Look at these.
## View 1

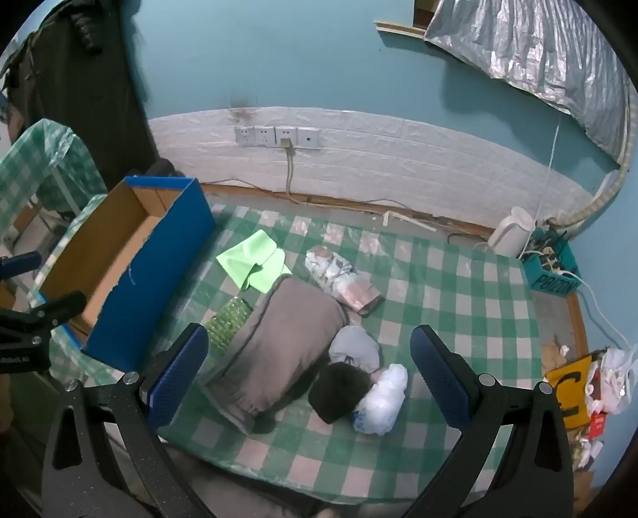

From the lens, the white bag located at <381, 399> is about 0.227 m away.
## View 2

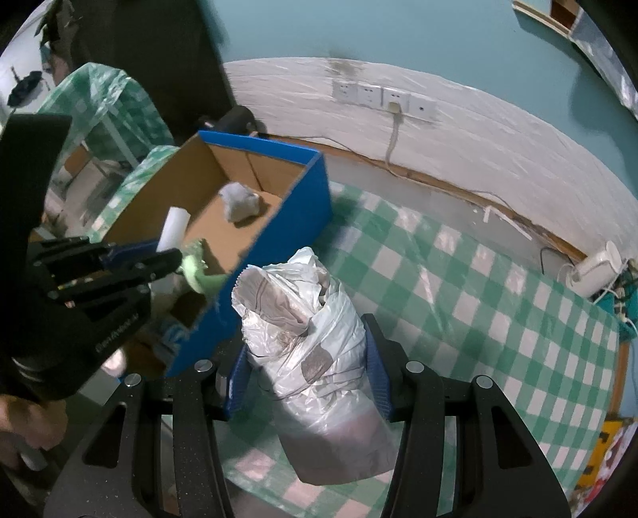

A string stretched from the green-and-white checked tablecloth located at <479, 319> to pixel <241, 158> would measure 0.390 m.
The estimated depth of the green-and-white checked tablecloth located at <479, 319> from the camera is 0.246 m.
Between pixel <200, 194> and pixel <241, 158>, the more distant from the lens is pixel <200, 194>.
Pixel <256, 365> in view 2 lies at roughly 0.094 m from the camera.
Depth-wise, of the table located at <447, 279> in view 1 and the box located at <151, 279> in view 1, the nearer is the box.
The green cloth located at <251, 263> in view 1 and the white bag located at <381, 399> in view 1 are 0.257 m apart.
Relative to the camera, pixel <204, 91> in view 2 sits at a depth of 0.771 m.
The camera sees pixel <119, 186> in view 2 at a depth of 1.157 m.
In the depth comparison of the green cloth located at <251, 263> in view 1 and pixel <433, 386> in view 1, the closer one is pixel <433, 386> in view 1.
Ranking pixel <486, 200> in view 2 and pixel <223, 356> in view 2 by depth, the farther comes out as pixel <486, 200> in view 2.
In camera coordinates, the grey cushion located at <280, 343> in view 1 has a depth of 0.269 m.
